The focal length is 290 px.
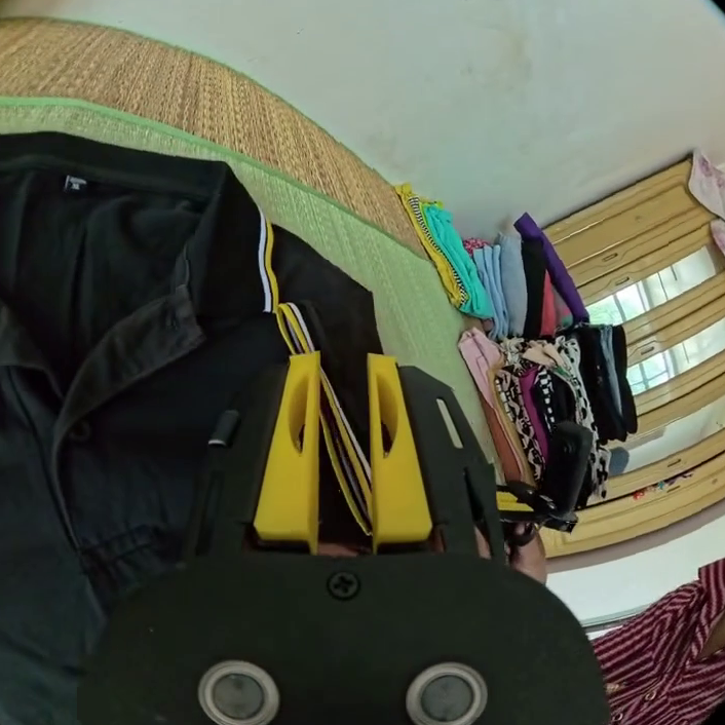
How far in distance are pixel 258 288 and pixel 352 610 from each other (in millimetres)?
271

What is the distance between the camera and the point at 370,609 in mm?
42

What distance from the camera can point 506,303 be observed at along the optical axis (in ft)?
4.059

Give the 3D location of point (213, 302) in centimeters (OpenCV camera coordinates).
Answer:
(-12.5, -5.1, 22.1)

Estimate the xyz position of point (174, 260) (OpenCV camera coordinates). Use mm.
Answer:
(-155, -86, 201)

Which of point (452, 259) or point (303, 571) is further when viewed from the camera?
point (452, 259)

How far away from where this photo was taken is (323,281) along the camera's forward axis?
37.0cm

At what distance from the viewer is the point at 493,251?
1183 mm

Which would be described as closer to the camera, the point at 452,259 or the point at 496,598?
the point at 496,598

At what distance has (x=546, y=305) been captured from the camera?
123.7cm

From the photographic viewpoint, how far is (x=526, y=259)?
1194 mm

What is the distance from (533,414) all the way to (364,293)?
22.41 inches

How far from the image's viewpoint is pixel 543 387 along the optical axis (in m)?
0.688

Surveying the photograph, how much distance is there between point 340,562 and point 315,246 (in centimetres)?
42.2

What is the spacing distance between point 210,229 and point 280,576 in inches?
10.40

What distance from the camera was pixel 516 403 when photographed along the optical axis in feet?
2.367

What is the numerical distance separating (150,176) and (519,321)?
141.0 cm

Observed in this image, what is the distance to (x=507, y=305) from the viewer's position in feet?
4.063

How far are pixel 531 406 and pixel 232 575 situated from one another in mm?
808

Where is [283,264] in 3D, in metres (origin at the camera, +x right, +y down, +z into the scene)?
(-0.090, -0.114, 0.317)
